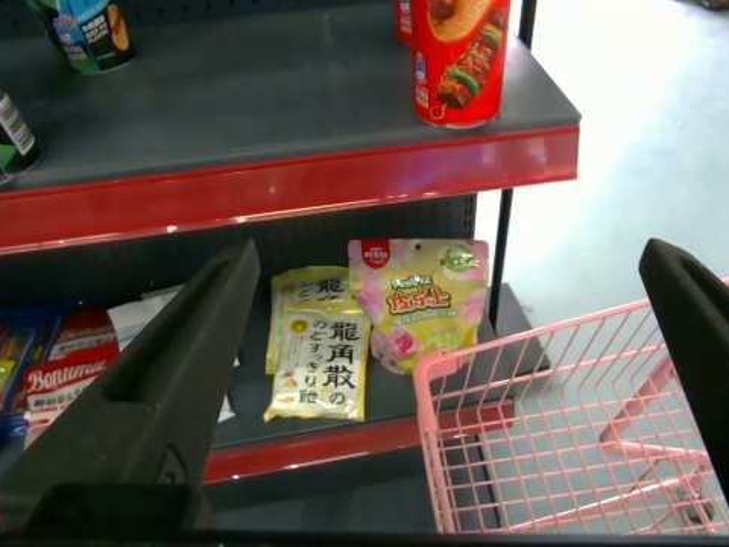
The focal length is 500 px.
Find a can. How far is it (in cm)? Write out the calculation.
Pixel: (459, 25)
Opposite edges: (415, 63), (503, 63)
Span in pixels = 503 - 415 = 88 px
Real span: about 5.9 cm
Distance from the camera = focal length * real span / span in pixels = 500 * 5.9 / 88 = 33.5 cm
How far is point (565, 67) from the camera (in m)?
2.41
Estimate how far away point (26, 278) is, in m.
0.77
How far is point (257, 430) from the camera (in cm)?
65.7
